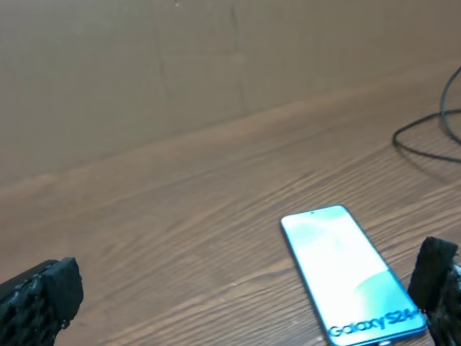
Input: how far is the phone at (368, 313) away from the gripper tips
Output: Looks like 216 mm.
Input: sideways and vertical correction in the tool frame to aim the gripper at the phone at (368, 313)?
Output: It's 104 mm to the right and 152 mm down in the gripper's frame.
